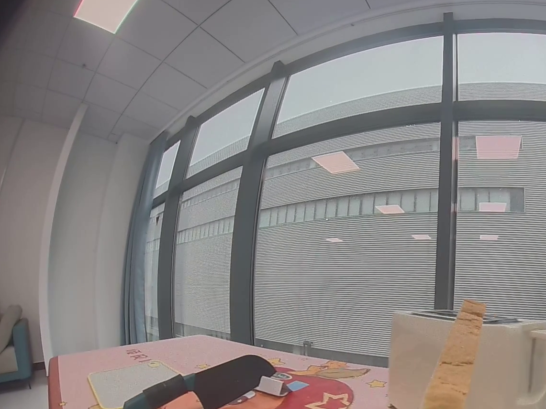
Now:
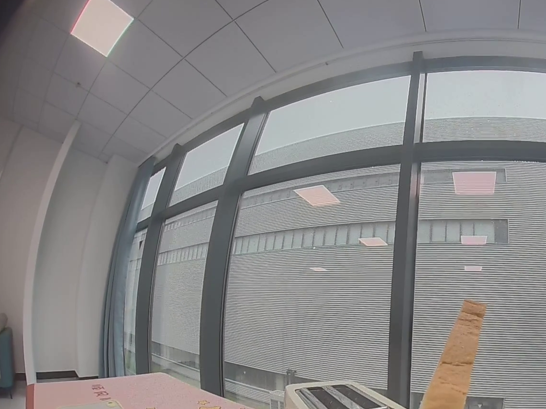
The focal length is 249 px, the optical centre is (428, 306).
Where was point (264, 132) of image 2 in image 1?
[285, 97]
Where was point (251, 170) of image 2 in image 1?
[275, 135]
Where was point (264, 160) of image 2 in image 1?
[287, 126]
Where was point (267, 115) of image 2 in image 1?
[288, 79]
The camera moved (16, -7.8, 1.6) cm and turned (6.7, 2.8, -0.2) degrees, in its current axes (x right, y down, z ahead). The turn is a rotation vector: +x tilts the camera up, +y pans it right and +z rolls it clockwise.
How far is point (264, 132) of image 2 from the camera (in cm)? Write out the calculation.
In image 1: (285, 97)
Lens distortion: too large to triangulate
Depth: about 164.4 cm
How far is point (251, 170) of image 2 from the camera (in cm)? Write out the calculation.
In image 1: (275, 135)
Lens distortion: too large to triangulate
Depth: about 162.0 cm
